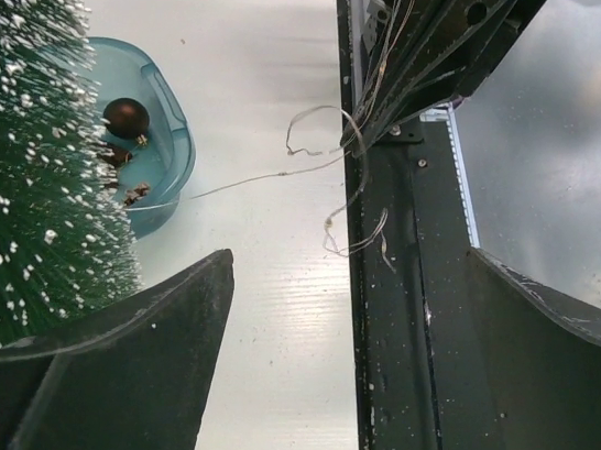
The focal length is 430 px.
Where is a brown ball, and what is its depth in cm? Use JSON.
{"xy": [127, 118], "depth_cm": 47.8}
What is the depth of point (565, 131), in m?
0.574
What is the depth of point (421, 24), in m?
0.184
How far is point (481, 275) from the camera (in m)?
0.128
